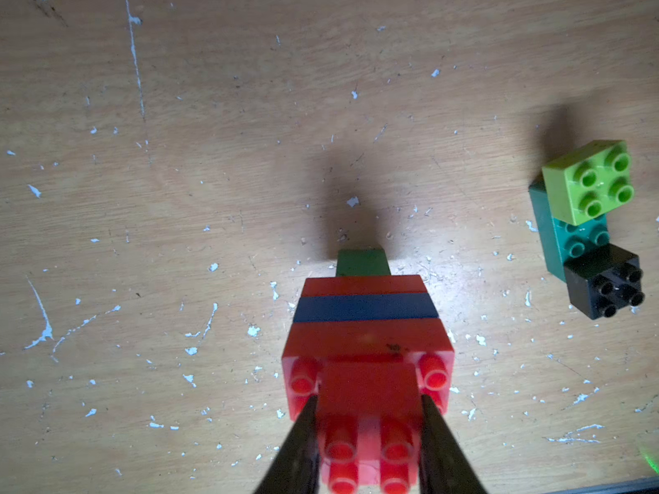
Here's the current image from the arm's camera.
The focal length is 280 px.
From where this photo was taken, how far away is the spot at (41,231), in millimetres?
Approx. 198 millimetres

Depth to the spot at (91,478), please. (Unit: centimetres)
Approx. 28.0 centimetres

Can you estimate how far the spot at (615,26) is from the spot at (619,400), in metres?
Approx. 0.282 metres

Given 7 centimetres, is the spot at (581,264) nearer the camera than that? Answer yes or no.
No

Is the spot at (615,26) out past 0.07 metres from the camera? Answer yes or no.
Yes

